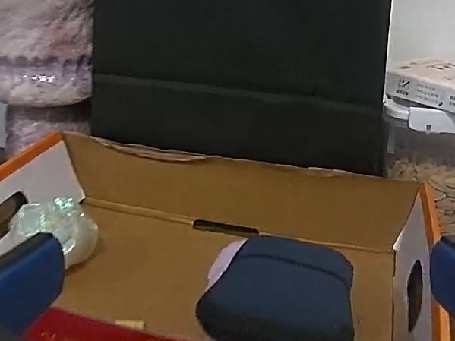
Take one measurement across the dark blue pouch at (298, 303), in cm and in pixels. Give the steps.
Real span ≈ 7.0 cm
Edge pixels: (205, 290), (353, 312)
Apparent span = √((353 - 205)² + (312 - 290)²) = 150 px
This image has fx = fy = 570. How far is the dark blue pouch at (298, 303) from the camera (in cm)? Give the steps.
Distance = focal length × real span / apparent span = 570 × 7.0 / 150 = 26.6 cm
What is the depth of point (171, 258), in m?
0.448
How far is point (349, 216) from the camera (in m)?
0.461
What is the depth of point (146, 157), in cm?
49.1
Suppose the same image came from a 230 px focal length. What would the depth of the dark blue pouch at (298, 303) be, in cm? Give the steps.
Distance = focal length × real span / apparent span = 230 × 7.0 / 150 = 10.7 cm
